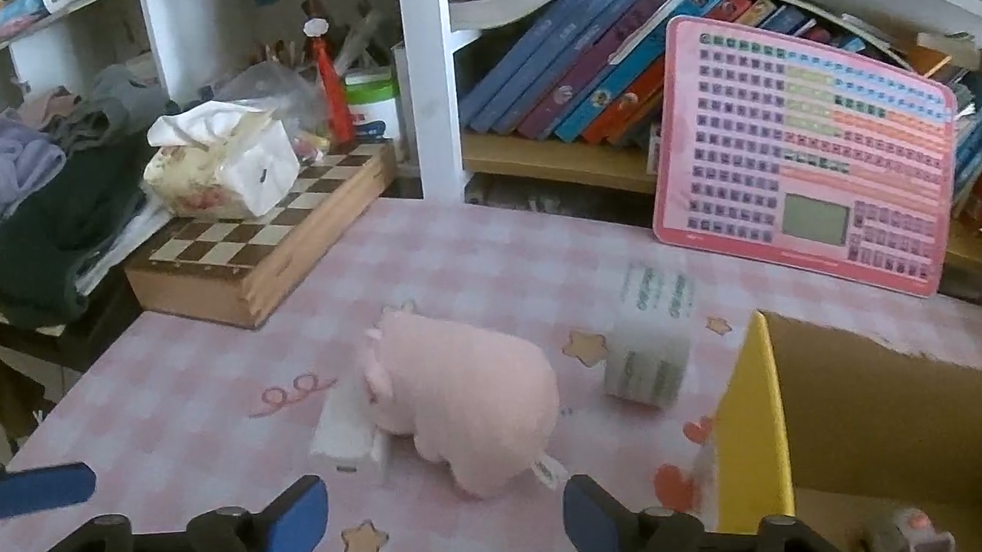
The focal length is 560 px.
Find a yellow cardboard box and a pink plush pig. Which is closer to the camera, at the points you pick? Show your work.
Yellow cardboard box: at (833, 430), depth: about 23.7 cm
Pink plush pig: at (475, 393), depth: about 26.6 cm
Compare the depths: 23.7 < 26.6
Closer to the camera: yellow cardboard box
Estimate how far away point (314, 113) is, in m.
0.557
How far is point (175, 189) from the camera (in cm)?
43.6
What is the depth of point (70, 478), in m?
0.190
